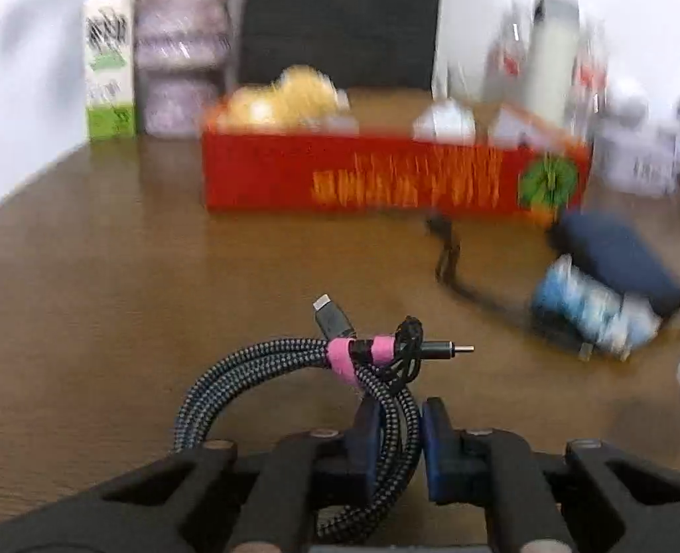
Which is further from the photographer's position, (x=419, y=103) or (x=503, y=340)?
(x=419, y=103)

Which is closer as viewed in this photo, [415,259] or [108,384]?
[108,384]

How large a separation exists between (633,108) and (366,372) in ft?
2.385

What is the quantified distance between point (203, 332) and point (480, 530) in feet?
0.546

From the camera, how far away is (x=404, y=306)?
0.280 metres

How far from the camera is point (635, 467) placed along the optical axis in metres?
0.074

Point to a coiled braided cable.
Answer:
(301, 374)

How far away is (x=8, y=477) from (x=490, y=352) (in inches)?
9.25

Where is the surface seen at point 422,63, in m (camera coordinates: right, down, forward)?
(0.099, -0.271, 0.583)

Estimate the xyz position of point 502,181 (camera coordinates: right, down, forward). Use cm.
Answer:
(13.1, -7.8, 38.4)

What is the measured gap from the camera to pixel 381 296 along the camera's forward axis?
287 millimetres

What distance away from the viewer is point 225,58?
59.7 cm

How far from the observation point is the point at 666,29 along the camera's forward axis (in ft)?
2.084

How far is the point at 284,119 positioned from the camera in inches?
16.35

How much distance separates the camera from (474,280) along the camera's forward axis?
309 mm

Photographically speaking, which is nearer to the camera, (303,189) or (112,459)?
(112,459)

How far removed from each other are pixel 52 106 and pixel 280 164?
0.580m

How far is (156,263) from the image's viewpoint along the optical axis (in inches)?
12.42
